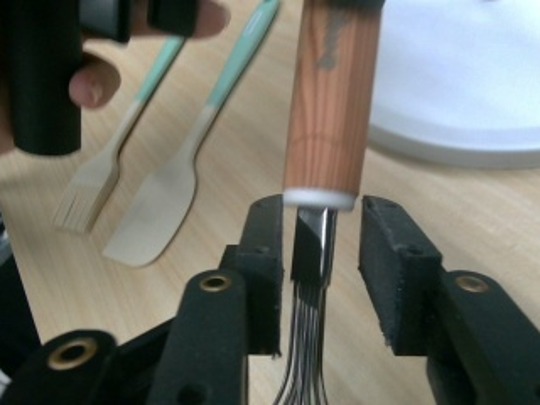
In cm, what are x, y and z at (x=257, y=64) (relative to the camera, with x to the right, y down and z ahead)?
(-0.8, -9.0, 23.9)

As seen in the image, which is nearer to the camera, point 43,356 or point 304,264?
point 43,356

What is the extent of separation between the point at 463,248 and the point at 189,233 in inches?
5.16

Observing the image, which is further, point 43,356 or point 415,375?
point 415,375

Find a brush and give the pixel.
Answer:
[115,159]

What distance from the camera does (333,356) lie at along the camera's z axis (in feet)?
0.467

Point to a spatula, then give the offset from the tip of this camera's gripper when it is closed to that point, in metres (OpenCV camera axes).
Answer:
(179, 159), offset (-0.069, -0.034, 0.109)

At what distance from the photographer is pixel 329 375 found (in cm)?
14.0

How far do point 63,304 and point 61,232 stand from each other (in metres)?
0.049

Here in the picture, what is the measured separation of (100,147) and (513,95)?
246 millimetres

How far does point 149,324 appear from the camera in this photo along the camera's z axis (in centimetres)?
18.0

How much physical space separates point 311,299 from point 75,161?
236 millimetres

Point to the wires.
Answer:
(306, 336)

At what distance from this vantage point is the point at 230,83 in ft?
0.761

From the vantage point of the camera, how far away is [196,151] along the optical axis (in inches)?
8.76

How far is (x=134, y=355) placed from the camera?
2.52 inches

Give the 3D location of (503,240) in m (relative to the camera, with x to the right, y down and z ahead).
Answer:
(0.091, 0.015, 0.137)

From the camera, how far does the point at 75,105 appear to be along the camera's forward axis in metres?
0.159

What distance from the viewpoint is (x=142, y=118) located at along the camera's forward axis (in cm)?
25.7

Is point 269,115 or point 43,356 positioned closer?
point 43,356
